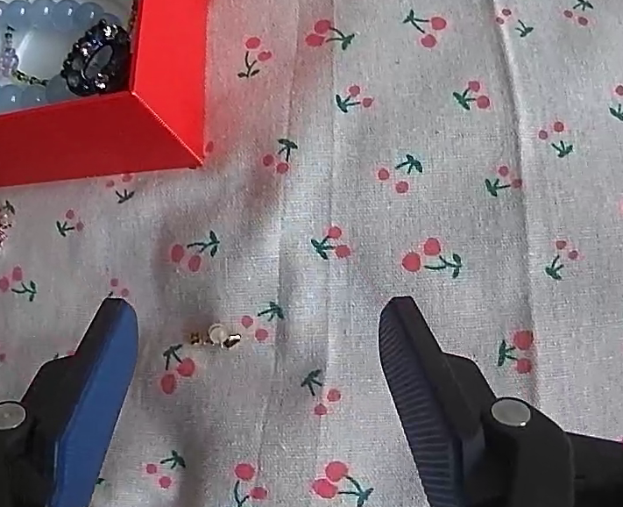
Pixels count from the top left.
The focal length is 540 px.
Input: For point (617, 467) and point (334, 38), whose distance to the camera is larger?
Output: Point (334, 38)
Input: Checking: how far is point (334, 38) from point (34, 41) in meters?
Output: 0.111m
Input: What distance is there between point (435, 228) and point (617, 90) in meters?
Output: 0.089m
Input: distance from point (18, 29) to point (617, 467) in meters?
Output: 0.216m
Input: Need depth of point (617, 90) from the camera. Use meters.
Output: 0.172m
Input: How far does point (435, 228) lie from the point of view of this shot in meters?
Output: 0.177m
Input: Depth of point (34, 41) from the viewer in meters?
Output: 0.164m
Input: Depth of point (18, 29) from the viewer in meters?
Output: 0.165m
